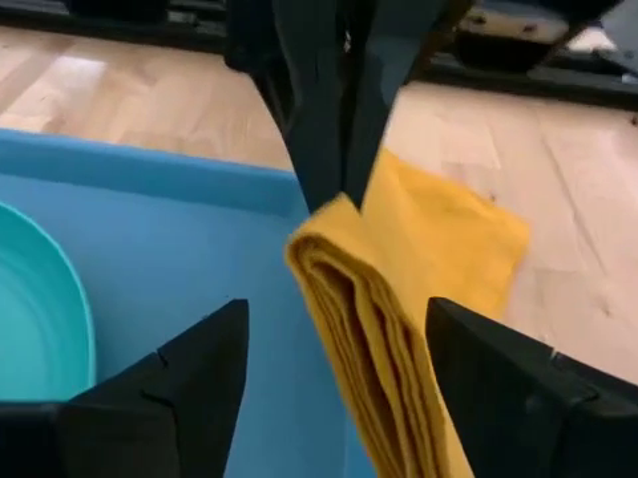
What's the distance from my viewpoint to the point at (9, 153) in m? -> 0.258
The point at (59, 65) — depth in m? -> 0.353
is the camera less than 0.47 m away from the point at (617, 307)
Write 1 for yes and 0 for no. -> 1
